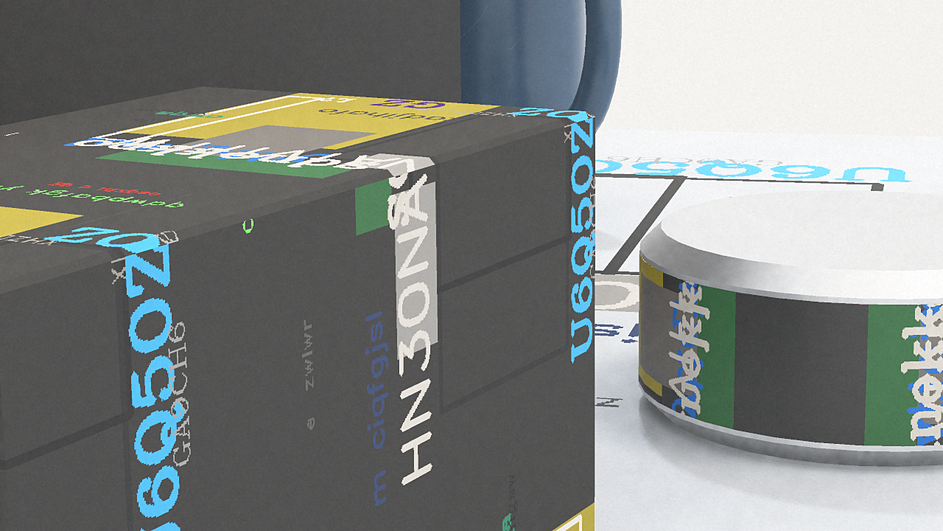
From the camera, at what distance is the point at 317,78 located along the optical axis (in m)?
0.455

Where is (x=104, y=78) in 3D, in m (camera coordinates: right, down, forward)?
(-0.068, -0.035, 0.373)

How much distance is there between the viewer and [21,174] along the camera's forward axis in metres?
0.231

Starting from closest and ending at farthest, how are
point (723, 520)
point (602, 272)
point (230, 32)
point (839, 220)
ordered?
point (723, 520), point (839, 220), point (230, 32), point (602, 272)

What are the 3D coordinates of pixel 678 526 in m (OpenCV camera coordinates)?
(0.033, 0.042, 0.322)

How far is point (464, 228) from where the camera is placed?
247mm

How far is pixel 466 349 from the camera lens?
9.86 inches

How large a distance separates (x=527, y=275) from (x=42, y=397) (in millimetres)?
95

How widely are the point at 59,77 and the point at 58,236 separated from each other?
0.558 ft

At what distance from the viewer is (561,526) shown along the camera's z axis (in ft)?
0.917

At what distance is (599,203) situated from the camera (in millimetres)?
595

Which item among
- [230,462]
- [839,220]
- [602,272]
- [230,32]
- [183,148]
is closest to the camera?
[230,462]

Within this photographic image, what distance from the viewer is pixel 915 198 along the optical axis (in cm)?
40.7

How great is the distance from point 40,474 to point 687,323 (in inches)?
7.67

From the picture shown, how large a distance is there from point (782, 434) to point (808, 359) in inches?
0.58

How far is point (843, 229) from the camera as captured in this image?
14.85 inches

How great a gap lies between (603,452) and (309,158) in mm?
136

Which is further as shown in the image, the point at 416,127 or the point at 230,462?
the point at 416,127

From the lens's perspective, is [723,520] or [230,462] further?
[723,520]

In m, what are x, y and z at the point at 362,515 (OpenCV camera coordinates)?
(-0.013, 0.029, 0.232)

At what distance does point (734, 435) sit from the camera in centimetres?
35.6

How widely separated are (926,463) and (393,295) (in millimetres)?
149

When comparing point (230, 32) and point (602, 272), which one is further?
point (602, 272)
